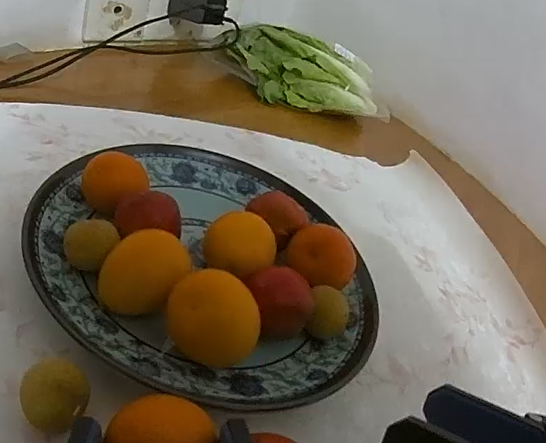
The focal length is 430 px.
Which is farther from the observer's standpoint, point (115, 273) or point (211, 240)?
point (211, 240)

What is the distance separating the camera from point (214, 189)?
10.23 inches

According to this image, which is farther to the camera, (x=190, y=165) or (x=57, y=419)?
(x=190, y=165)

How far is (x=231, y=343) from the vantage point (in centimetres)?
14.7

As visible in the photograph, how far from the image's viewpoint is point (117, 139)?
0.957 feet

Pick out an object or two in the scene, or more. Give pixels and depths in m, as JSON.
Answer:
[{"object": "small yellow-green fruit", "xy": [54, 396], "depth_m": 0.109}, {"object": "black charger", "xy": [199, 7], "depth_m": 0.473}, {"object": "bagged lettuce", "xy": [303, 69], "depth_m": 0.491}, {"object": "blue-patterned plate", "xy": [244, 396], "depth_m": 0.144}]

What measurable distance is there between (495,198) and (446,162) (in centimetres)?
9.8

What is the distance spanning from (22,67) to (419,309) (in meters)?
0.41

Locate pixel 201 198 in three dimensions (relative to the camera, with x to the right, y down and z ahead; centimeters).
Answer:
(-4.2, -1.3, 25.0)

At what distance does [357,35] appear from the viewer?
2.275 feet

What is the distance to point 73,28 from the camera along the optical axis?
0.43m

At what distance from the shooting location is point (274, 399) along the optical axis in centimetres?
14.6

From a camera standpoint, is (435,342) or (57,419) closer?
(57,419)

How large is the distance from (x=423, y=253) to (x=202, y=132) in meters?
0.20

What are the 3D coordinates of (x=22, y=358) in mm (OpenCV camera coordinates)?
(-91, 48, 131)

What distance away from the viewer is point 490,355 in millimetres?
263

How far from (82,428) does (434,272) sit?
27.4 cm

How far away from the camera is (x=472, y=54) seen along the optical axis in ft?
1.95
